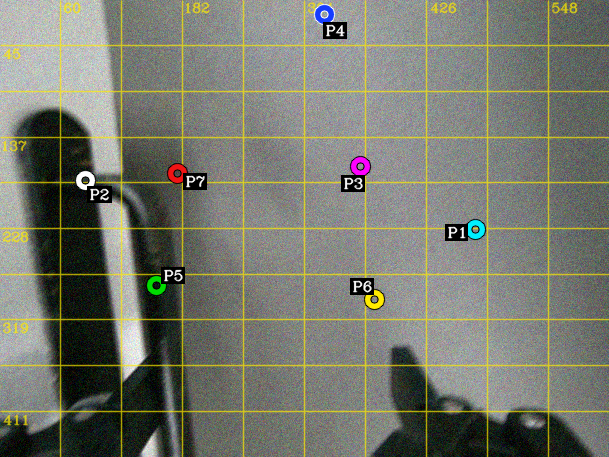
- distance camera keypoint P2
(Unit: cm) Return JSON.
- {"answer_cm": 12}
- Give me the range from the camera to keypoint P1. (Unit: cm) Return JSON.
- {"answer_cm": 27}
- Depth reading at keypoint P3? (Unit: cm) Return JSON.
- {"answer_cm": 26}
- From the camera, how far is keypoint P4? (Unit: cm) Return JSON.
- {"answer_cm": 25}
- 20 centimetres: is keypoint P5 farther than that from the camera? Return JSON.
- {"answer": false}
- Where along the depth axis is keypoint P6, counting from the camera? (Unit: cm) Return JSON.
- {"answer_cm": 28}
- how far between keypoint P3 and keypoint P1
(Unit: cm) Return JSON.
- {"answer_cm": 10}
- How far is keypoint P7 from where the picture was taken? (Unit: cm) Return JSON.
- {"answer_cm": 27}
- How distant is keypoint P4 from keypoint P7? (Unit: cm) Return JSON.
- {"answer_cm": 15}
